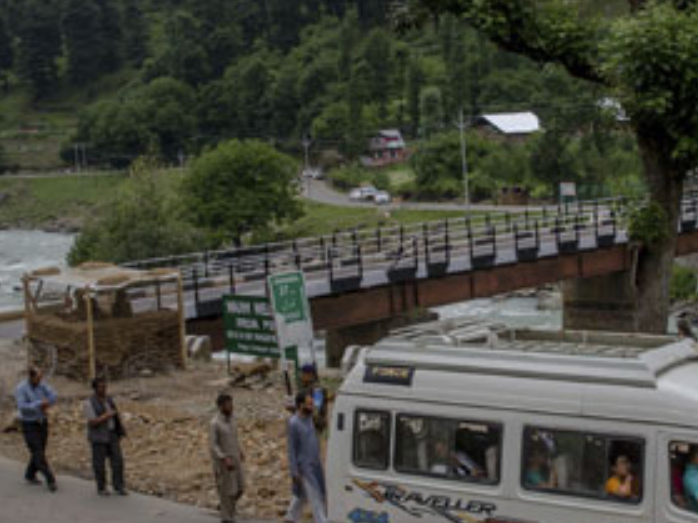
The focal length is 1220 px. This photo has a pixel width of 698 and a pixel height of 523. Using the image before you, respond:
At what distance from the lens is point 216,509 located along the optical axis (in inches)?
559

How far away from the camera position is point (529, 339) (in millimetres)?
10854

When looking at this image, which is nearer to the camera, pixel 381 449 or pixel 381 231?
pixel 381 449

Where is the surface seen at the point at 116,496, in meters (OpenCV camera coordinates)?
(-2.80, 2.85, 14.85)

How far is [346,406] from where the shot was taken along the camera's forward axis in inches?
403

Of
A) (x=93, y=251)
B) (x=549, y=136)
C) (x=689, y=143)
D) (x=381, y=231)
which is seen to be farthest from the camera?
(x=549, y=136)

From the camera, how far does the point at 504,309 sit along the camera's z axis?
54.7 m

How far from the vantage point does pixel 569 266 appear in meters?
37.1

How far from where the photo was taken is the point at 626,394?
8.85 meters

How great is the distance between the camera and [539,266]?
36.1 meters

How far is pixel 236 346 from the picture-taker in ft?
60.9

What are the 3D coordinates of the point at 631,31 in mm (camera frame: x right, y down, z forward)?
(3906, -3171, 16779)

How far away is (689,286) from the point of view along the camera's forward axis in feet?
182

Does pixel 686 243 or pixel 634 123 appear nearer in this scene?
pixel 634 123

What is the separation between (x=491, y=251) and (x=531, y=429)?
25472 millimetres

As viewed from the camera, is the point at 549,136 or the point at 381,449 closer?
the point at 381,449

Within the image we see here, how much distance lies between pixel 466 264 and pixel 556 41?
15.4 meters

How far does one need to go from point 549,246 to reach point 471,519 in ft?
90.1

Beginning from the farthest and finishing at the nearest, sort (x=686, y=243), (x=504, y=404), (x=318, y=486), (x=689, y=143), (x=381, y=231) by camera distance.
(x=686, y=243) → (x=381, y=231) → (x=689, y=143) → (x=318, y=486) → (x=504, y=404)

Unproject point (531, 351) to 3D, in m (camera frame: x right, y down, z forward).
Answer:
(1.49, 0.73, 9.85)

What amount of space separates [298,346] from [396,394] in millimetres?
7224

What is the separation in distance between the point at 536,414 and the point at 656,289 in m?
11.3

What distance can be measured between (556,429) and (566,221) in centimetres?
3137
